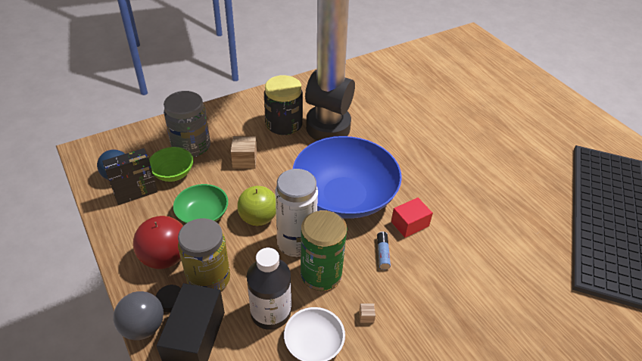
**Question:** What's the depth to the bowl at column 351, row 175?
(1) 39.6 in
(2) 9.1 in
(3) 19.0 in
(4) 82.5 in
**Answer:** 1

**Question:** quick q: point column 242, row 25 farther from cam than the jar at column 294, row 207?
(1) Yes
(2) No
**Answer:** 1

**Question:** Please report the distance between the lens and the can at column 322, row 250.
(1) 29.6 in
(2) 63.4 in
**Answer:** 1

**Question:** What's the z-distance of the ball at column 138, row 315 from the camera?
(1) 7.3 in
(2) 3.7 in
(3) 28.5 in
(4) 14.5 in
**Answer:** 3

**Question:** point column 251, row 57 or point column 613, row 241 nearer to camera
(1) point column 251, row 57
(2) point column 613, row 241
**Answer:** 2

